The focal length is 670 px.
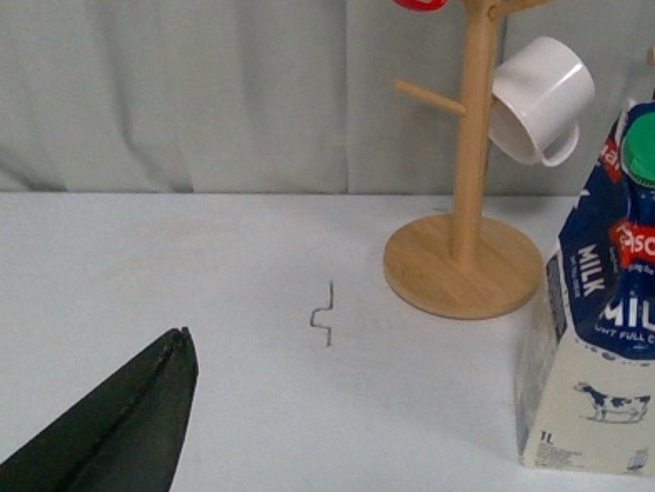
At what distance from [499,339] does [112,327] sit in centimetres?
27.6

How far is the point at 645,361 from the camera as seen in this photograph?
0.294m

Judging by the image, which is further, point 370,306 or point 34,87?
point 34,87

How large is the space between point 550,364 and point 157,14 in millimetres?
381

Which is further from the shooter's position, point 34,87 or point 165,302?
point 34,87

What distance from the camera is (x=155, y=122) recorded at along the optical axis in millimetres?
583

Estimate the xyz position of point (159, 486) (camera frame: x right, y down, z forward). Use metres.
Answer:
(-0.022, 0.032, 0.094)

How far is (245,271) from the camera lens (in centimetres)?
54.3

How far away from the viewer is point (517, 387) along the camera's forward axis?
16.74 inches

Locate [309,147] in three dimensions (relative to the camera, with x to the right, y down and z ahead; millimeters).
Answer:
(-15, -87, 587)

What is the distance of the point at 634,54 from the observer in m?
0.508

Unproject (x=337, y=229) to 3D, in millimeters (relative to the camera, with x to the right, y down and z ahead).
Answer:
(10, -15, 585)

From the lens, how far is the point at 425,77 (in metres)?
0.524

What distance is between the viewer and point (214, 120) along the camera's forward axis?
1.869 feet

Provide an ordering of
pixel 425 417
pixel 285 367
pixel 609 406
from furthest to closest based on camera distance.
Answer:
pixel 285 367 > pixel 425 417 > pixel 609 406

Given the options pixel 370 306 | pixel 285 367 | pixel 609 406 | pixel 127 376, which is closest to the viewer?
pixel 127 376

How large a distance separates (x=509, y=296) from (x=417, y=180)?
0.547ft

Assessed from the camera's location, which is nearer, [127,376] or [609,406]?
[127,376]

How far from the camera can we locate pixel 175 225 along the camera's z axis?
601 millimetres

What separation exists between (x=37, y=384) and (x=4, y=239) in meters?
0.190

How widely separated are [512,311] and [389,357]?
101 millimetres

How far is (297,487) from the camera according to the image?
0.380m

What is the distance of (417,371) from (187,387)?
358 millimetres
